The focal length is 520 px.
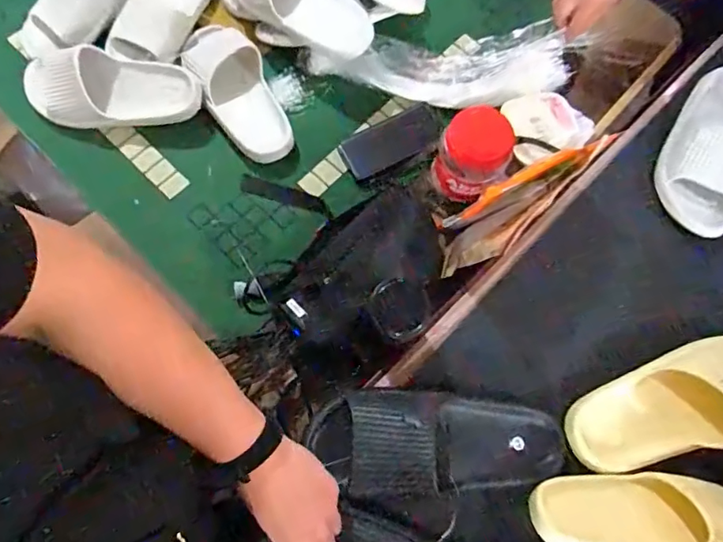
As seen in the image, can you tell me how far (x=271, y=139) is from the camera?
0.76 m

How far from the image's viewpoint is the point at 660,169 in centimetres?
69.0

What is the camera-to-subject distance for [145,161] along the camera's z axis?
0.77 m

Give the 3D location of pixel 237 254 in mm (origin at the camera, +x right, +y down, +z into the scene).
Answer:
(-178, -23, 738)

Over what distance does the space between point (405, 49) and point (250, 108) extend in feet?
0.88

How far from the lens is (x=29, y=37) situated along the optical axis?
2.561 ft

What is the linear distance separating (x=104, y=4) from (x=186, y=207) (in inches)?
13.75

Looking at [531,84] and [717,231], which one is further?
[531,84]

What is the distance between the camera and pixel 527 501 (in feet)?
1.76

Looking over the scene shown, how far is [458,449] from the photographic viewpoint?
54.7 cm

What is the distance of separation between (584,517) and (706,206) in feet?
1.34

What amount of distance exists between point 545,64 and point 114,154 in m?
0.68

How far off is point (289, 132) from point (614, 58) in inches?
21.96

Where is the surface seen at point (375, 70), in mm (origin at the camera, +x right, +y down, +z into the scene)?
(21, -313, 817)

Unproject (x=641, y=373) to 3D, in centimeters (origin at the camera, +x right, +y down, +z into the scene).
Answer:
(31.1, 11.4, 59.5)

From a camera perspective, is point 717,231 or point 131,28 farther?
point 131,28

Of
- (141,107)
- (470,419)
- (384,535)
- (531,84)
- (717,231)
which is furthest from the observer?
(531,84)

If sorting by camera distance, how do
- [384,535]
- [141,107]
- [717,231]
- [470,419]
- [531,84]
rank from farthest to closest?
[531,84] → [141,107] → [717,231] → [470,419] → [384,535]

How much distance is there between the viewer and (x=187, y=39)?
0.80 metres

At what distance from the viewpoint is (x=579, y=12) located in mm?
793

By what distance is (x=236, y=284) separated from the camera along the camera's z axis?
72.0cm

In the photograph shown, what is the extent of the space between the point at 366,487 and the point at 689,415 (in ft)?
1.14

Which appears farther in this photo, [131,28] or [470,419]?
[131,28]
